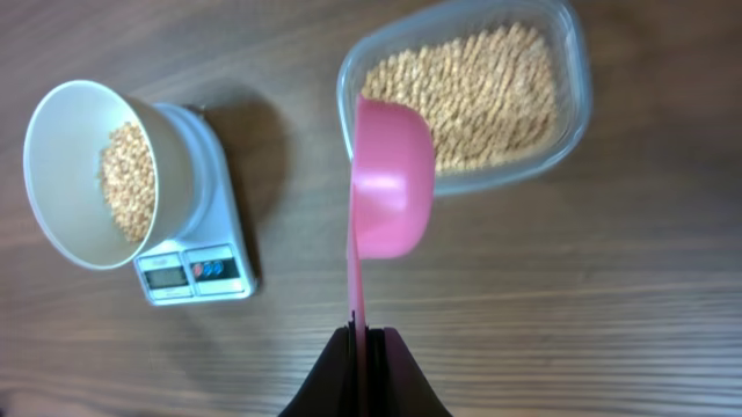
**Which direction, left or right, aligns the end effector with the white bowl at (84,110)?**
left

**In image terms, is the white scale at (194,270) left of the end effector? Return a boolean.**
true

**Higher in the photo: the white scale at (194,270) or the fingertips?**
the white scale at (194,270)

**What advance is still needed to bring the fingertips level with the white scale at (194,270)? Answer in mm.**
274 mm

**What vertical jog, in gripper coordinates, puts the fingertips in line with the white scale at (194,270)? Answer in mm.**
163 mm down

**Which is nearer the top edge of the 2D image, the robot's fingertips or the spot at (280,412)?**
the robot's fingertips

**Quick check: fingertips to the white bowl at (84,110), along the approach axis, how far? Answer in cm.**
28.7 cm

